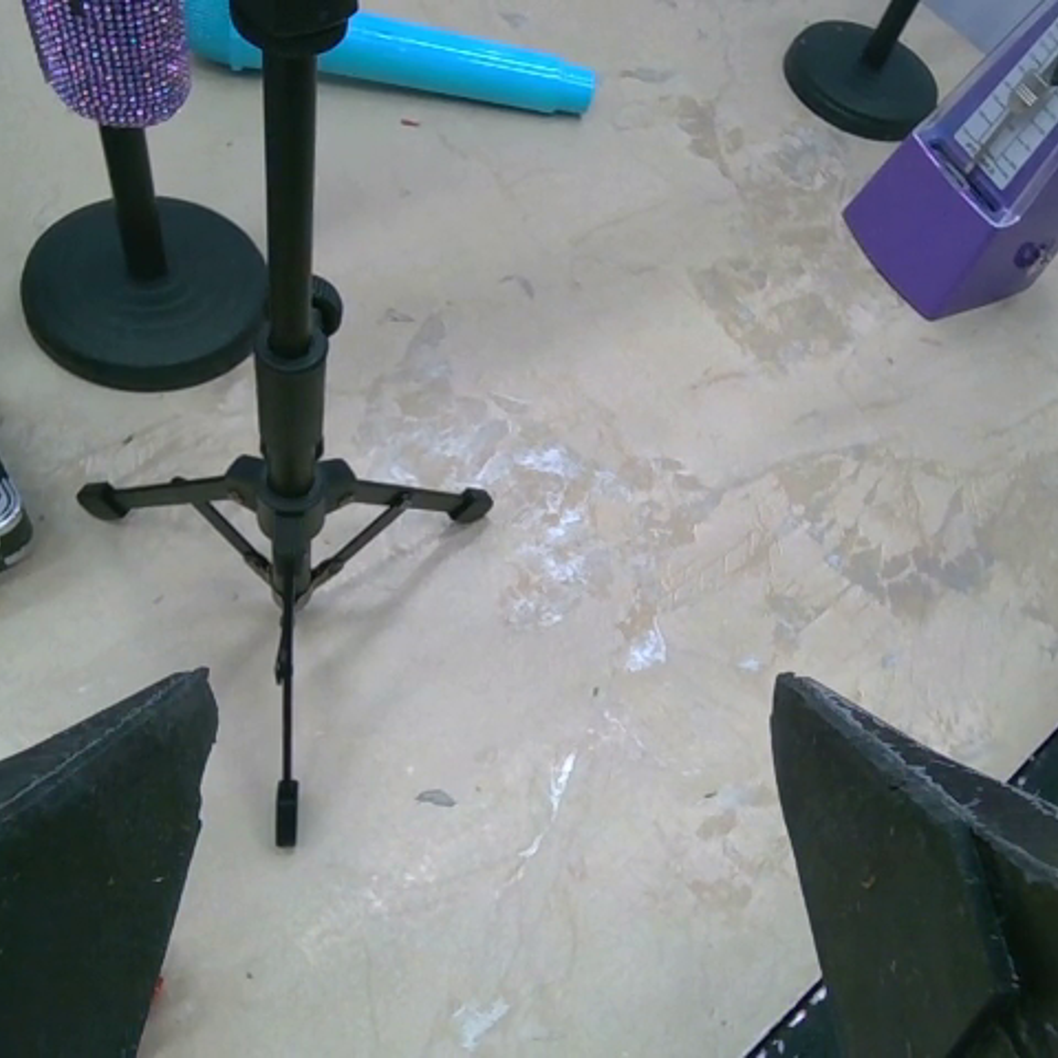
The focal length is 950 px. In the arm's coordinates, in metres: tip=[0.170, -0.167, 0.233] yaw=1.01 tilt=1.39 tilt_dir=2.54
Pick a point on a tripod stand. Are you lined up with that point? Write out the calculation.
Tripod stand: pixel (292, 486)
Where the gripper would land if lowered vertically: (393, 923)
Gap right in the picture ≈ -0.047 m
Gap up in the picture ≈ 0.111 m
Picture right, in the arm's axes = (cos(yaw), sin(yaw)) = (cos(1.01), sin(1.01)) = (0.532, 0.847)
Picture up, in the arm's axes = (-sin(yaw), cos(yaw)) = (-0.847, 0.532)
Move = gap right × picture right + gap up × picture up = -0.047 × (0.532, 0.847) + 0.111 × (-0.847, 0.532) = (-0.119, 0.019) m
Goal = tip + move = (0.170, -0.167) + (-0.119, 0.019) = (0.051, -0.148) m
Length of the move = √((-0.119)² + 0.019²) = 0.121 m
Lined up (within 0.02 m)? 0.121 ≥ 0.02, so no
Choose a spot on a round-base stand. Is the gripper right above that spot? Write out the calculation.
Round-base stand: pixel (148, 336)
Where the gripper would land if lowered vertically: (393, 923)
Gap right in the picture ≈ -0.127 m
Gap up in the picture ≈ 0.236 m
Picture right, in the arm's axes = (cos(yaw), sin(yaw)) = (cos(1.01), sin(1.01)) = (0.532, 0.847)
Picture up, in the arm's axes = (-sin(yaw), cos(yaw)) = (-0.847, 0.532)
Move = gap right × picture right + gap up × picture up = -0.127 × (0.532, 0.847) + 0.236 × (-0.847, 0.532) = (-0.267, 0.018) m
Goal = tip + move = (0.170, -0.167) + (-0.267, 0.018) = (-0.097, -0.149) m
Length of the move = √((-0.267)² + 0.018²) = 0.268 m
Lined up (within 0.02 m)? 0.268 ≥ 0.02, so no
